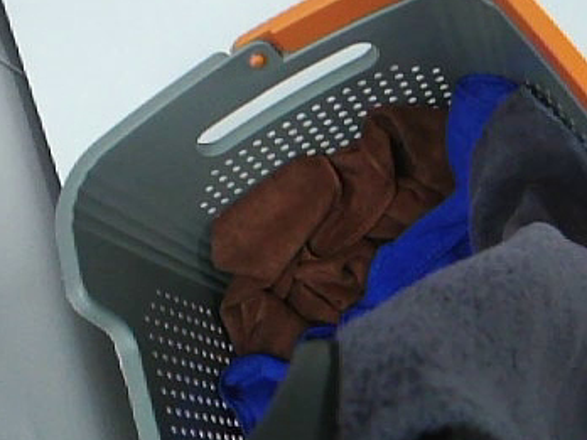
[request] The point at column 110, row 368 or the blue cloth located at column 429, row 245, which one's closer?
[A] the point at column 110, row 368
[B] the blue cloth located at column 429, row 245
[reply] [B]
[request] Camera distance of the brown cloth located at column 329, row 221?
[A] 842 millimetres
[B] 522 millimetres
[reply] [B]
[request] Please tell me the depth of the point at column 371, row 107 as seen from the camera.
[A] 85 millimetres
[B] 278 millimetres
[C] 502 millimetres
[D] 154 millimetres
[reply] [C]
